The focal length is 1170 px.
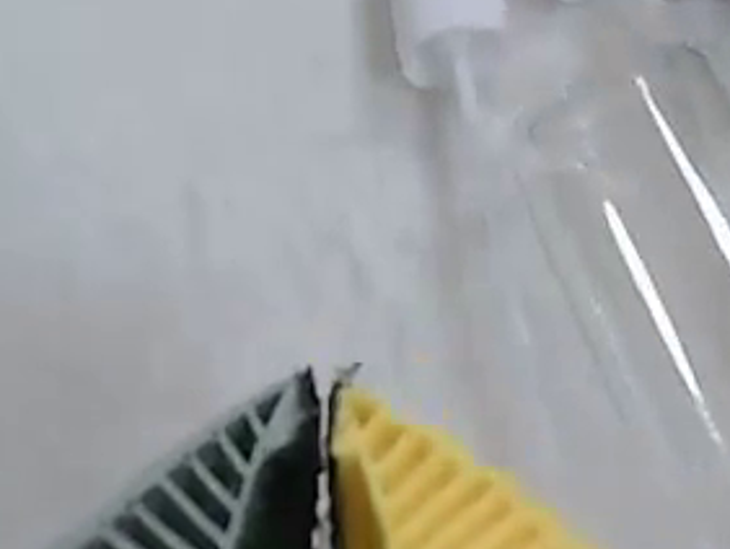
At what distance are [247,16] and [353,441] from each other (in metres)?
0.162

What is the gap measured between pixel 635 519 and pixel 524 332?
0.040 metres

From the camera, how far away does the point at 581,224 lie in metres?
0.231

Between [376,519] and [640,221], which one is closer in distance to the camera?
[376,519]

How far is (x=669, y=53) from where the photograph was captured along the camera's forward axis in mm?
234

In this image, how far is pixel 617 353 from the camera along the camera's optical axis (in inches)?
8.79

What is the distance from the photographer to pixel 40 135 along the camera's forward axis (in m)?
0.271

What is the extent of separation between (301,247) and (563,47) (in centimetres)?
6.9

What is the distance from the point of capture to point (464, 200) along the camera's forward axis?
23.9 centimetres

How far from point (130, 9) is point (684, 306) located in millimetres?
144

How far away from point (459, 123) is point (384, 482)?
0.454ft

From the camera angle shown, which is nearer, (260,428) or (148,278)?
(260,428)

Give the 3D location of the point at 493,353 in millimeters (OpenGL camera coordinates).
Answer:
(25, -16, -230)

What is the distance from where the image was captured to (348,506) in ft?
0.397

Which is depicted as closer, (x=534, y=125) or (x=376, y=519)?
(x=376, y=519)

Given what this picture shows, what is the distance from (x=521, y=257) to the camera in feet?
0.764

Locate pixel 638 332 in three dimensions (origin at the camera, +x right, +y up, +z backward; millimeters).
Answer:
(52, -11, -223)

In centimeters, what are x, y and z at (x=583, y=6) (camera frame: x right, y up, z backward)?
(4.6, 5.6, -24.1)

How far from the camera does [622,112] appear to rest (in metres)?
0.234

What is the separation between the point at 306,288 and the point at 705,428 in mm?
84

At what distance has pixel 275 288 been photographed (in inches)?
9.69
